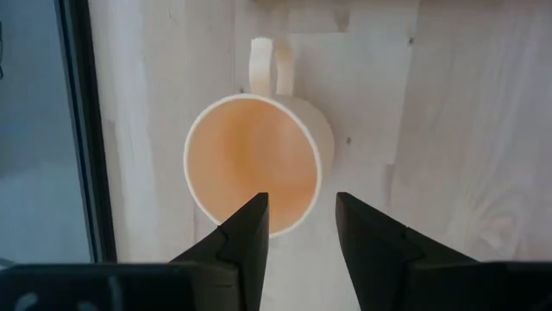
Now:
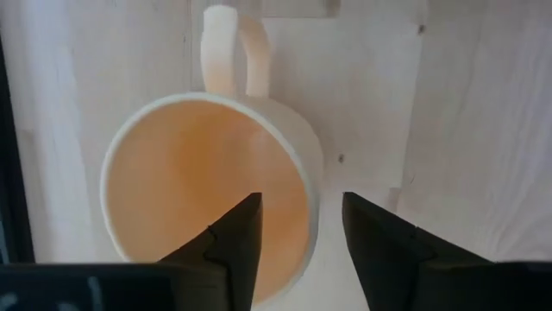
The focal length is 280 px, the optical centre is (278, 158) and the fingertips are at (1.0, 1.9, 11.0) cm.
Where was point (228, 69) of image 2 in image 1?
[267, 79]
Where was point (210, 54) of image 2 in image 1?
[255, 71]
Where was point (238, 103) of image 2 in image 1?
[273, 100]
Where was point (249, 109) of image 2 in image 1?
[281, 104]
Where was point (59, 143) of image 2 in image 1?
[133, 131]
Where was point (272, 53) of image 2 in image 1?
[296, 58]
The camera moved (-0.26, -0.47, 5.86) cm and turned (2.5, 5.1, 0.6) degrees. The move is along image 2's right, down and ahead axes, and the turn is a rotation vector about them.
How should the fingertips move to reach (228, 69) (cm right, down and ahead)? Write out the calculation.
Match in image 1: (267, 79)
Lens distortion: small
Corrected for the turn = (267, 79) rotated by (-2.5, -5.1, -0.6) degrees = (241, 92)
Parallax in y = 92 - 69 = 23 px
Pixels from centre = 92 - 158 = -66 px
Depth = (focal length · move down - pixels from centre · move ahead) / parallax = (280 · (-0.47) - (-66) · 5.86) / 23 = (-131.6 - (-386.76)) / 23 = 255.16 / 23 = 11.1 cm
Right of the camera = (x - centre x) · depth / focal length = (228 - 278) · 11.1 / 280 = -2.0 cm
Down from the camera = (y - centre y) · depth / focal length = (69 - 158) · 11.1 / 280 = -3.5 cm
From the fingertips = (right, down, depth) - fingertips = (-2.0, -3.5, 11.1) - (1.0, 1.9, 11.0) = (-3.0, -5.4, 0.1) cm
Would the fingertips close on that exact spot? no
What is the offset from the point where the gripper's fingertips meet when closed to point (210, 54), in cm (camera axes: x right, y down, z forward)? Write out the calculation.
Match in image 1: (255, 71)
Lens distortion: small
Corrected for the turn = (255, 71) rotated by (-2.5, -5.1, -0.6) degrees = (229, 84)
Parallax in y = 84 - 54 = 30 px
Pixels from centre = 84 - 158 = -74 px
Depth = (focal length · move down - pixels from centre · move ahead) / parallax = (280 · (-0.47) - (-74) · 5.86) / 30 = (-131.6 - (-433.64)) / 30 = 302.04 / 30 = 10.1 cm
Right of the camera = (x - centre x) · depth / focal length = (210 - 278) · 10.1 / 280 = -2.5 cm
Down from the camera = (y - centre y) · depth / focal length = (54 - 158) · 10.1 / 280 = -3.8 cm
From the fingertips = (right, down, depth) - fingertips = (-2.5, -3.8, 10.1) - (1.0, 1.9, 11.0) = (-3.5, -5.7, -0.9) cm
Would the fingertips close on that exact spot? no
